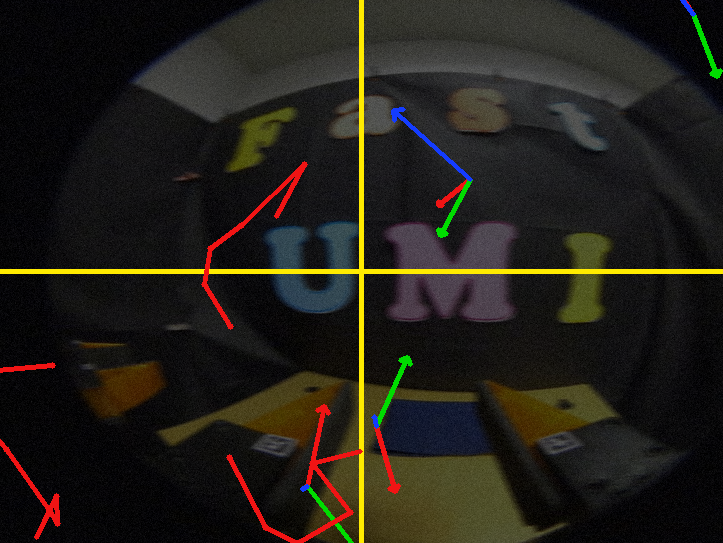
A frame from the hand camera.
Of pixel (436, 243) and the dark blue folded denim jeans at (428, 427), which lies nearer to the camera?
The dark blue folded denim jeans at (428, 427).

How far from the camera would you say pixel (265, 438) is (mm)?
68mm.

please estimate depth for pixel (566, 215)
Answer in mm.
525mm.

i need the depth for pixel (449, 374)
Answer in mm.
672mm.

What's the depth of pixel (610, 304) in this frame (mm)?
462mm.

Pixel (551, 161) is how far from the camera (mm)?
533mm.

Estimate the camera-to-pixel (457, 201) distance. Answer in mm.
633mm.

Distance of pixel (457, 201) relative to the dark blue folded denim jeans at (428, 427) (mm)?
696mm.

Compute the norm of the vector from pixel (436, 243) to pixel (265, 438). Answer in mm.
647mm.

